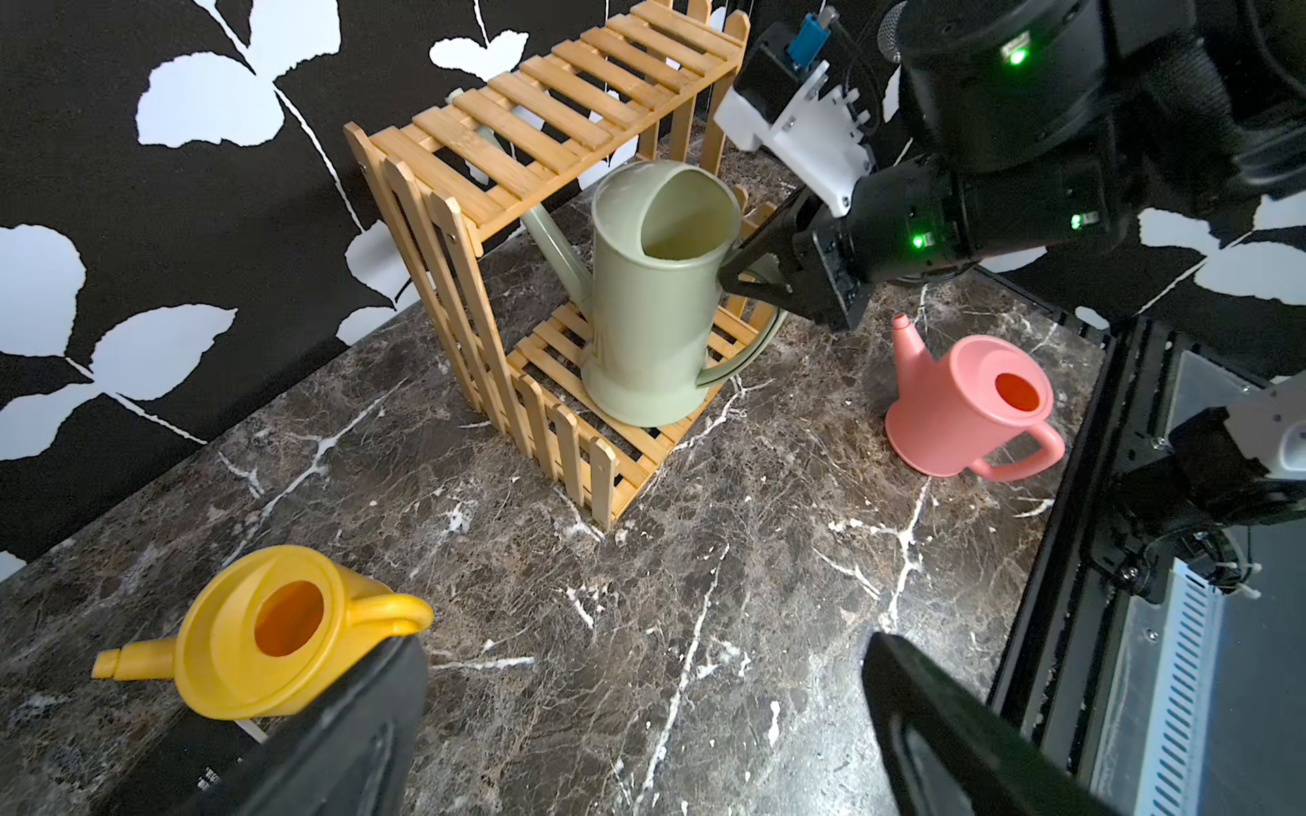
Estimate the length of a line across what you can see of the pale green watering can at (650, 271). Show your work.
True span ≈ 21.5 cm
Edge pixels: (608, 176), (705, 394)
Span in the image = √((705 − 608)² + (394 − 176)²) = 239 px
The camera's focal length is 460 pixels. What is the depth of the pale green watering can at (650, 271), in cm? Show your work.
Depth = focal length × true span / span in the image = 460 × 21.5 / 239 = 41.4 cm
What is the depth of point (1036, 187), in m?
0.191
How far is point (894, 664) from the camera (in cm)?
8.4
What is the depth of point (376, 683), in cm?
7.9
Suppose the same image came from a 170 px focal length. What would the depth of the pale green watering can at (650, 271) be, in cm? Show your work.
Depth = focal length × true span / span in the image = 170 × 21.5 / 239 = 15.3 cm
